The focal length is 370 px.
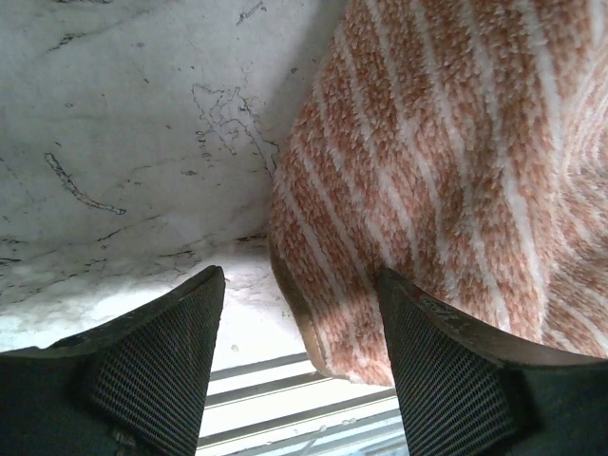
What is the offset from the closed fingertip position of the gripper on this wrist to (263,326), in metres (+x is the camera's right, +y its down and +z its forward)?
(-0.014, 0.030, 0.034)

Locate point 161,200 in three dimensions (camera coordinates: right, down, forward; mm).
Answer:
(-56, -11, 146)

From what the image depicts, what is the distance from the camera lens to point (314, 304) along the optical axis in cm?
14.9

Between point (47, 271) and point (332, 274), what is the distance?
4.39 inches

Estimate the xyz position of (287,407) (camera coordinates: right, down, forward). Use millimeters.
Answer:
(-9, 101, 210)

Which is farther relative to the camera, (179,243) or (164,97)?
(179,243)

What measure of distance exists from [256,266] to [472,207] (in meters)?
0.09

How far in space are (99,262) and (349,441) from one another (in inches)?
7.46

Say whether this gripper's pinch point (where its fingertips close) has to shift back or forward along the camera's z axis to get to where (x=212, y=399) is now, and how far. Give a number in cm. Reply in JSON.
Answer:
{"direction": "forward", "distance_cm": 4.3}

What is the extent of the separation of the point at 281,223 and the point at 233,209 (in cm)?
2.6

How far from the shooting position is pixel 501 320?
13.6cm

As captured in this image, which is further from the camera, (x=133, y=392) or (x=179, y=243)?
(x=179, y=243)

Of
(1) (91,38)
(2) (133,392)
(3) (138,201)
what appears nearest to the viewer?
(2) (133,392)

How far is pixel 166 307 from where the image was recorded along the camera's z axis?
98 mm

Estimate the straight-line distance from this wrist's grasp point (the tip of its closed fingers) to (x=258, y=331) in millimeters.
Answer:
50

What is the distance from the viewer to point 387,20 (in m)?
0.13

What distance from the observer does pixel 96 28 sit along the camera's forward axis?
0.12 m

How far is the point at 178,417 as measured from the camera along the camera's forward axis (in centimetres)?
9.8

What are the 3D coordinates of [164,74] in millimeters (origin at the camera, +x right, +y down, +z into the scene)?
(-48, -54, 129)

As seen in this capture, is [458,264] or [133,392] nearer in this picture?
[133,392]

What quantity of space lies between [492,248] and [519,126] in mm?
42

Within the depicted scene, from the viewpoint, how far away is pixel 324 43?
0.14 metres

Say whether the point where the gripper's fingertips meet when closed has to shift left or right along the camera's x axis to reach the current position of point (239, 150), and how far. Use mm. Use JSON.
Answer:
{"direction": "left", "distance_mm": 19}

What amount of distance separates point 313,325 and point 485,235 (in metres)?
0.07

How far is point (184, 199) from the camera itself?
0.15 metres

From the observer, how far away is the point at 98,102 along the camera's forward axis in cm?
12.6

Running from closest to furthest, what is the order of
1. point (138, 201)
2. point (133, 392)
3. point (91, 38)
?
point (133, 392) → point (91, 38) → point (138, 201)
